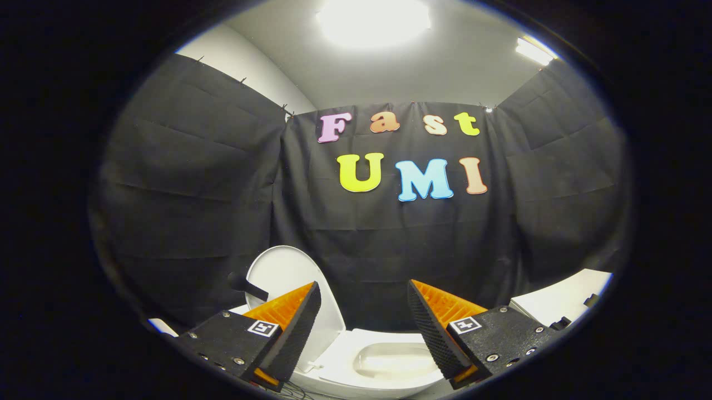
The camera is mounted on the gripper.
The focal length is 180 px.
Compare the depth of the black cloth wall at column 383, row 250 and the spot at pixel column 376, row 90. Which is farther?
the spot at pixel column 376, row 90
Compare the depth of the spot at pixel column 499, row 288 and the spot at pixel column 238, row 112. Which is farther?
the spot at pixel column 499, row 288
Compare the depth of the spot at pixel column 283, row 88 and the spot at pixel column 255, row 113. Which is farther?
the spot at pixel column 283, row 88
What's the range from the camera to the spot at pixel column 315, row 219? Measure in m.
1.115m
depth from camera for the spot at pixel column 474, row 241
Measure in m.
1.039m
